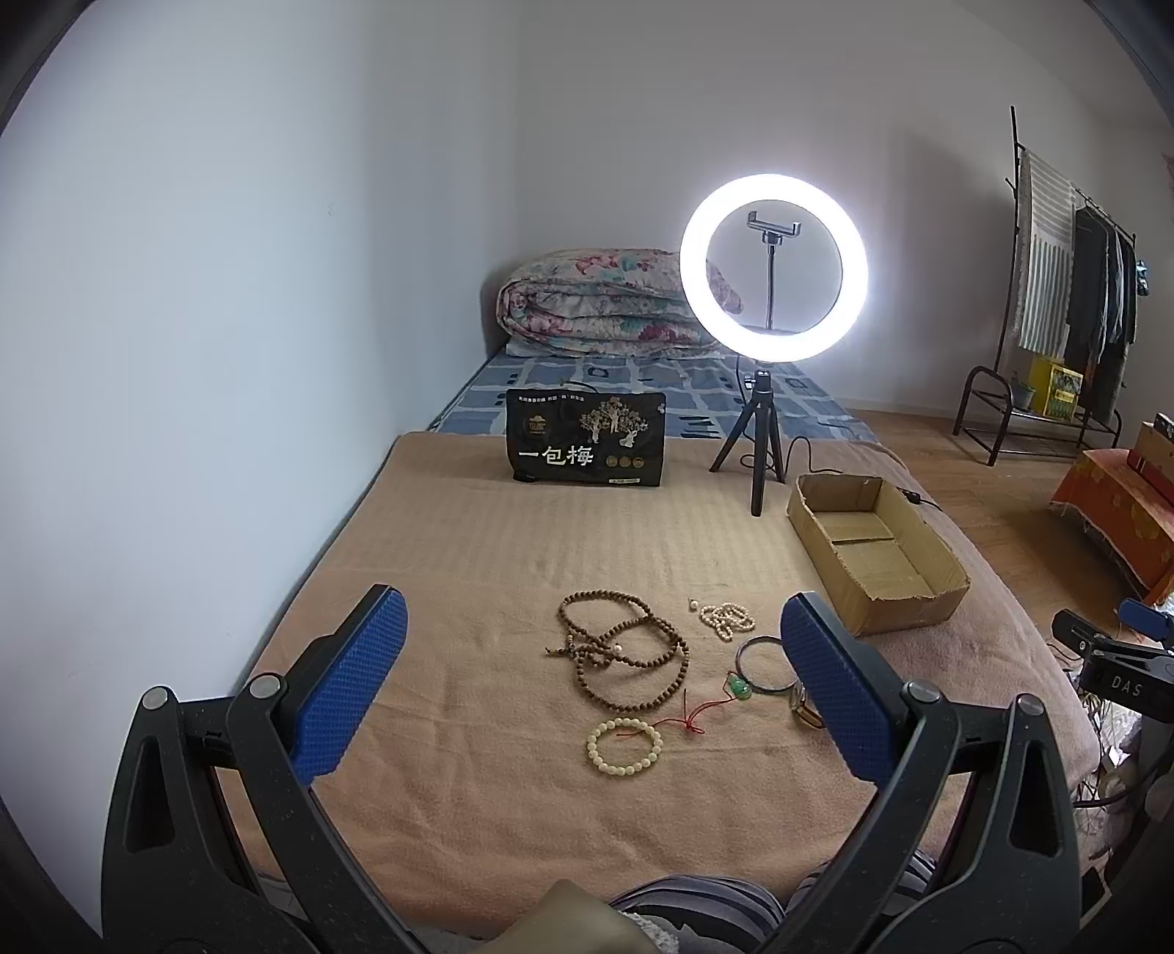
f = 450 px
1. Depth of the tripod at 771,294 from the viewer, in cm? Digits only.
54.5
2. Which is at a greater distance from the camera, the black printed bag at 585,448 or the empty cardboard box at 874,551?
black printed bag
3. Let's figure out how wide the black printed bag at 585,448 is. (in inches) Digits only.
5.7
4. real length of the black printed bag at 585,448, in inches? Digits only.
9.3
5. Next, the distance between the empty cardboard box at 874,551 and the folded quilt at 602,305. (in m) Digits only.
1.036
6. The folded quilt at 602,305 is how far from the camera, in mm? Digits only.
1298
